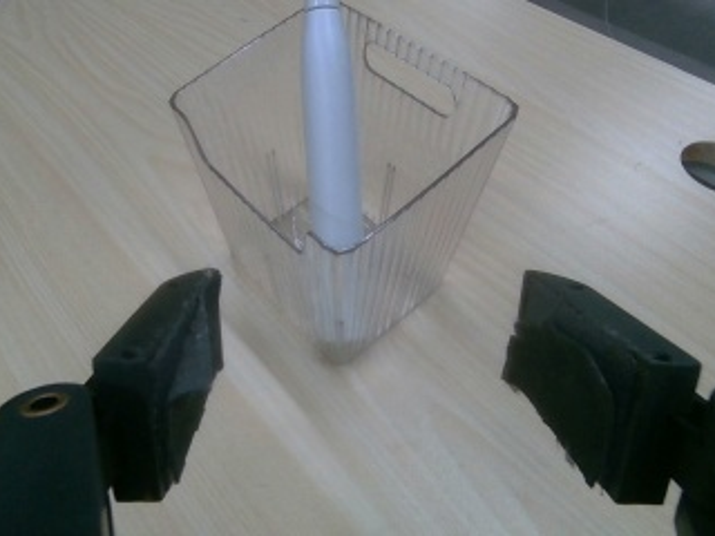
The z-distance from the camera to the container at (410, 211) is 16.3 centimeters.
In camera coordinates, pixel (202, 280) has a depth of 9.1 centimeters.
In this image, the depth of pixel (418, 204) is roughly 16.4 centimeters.
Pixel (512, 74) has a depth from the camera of 38.6 centimeters.
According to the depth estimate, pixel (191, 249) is 28.0 centimeters from the camera.
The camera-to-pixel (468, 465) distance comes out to 22.2 centimeters.
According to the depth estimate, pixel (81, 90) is 35.9 centimeters from the camera.
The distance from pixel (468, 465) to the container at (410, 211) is 12.7 centimeters.
